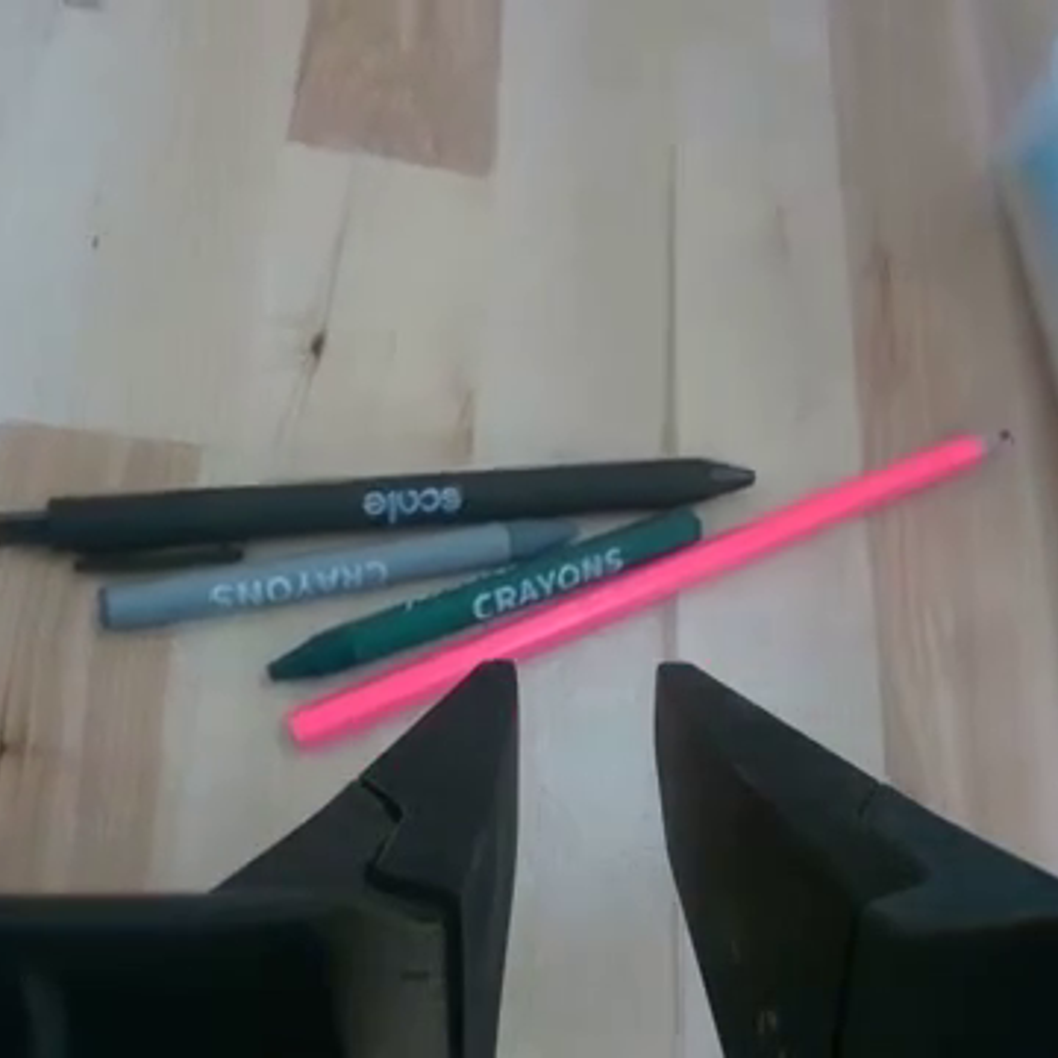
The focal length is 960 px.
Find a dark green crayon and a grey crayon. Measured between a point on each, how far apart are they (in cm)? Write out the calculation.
Dark green crayon: pixel (407, 627), depth ≈ 17.6 cm
Grey crayon: pixel (210, 592), depth ≈ 17.0 cm
Difference across the image ≈ 3.5 cm
Depth difference = 17.6 - 17.0 = 0.6 cm
Distance = sqrt(difference across the image^2 + depth difference^2) = sqrt(3.5^2 + 0.6^2) = 3.6 cm
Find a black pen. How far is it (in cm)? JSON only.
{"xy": [189, 515], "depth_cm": 17.3}
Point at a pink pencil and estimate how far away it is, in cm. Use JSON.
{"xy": [365, 703], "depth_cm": 17.1}
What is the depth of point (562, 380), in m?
0.204
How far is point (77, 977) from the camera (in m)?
0.036
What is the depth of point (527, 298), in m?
0.209
